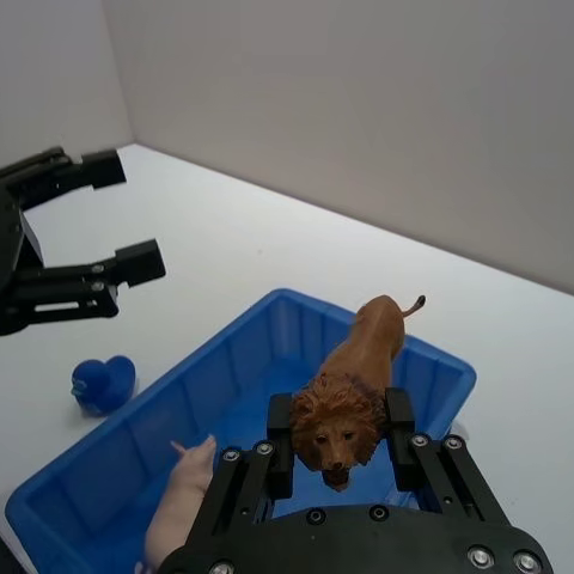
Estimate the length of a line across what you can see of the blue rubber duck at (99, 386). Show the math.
Actual size ≈ 4.7 cm
Opposite edges: (72, 386), (134, 386)
Size in pixels = 134 - 72 = 62 px
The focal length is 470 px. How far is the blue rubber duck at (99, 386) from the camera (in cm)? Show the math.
Distance from the camera = focal length · actual size / size in pixels = 470 · 4.7 / 62 = 35.6 cm
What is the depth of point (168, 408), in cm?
31.9
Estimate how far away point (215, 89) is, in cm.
69.8
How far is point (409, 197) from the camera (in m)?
0.591
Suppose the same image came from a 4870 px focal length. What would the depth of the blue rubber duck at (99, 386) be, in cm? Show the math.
Distance from the camera = focal length · actual size / size in pixels = 4870 · 4.7 / 62 = 369.2 cm
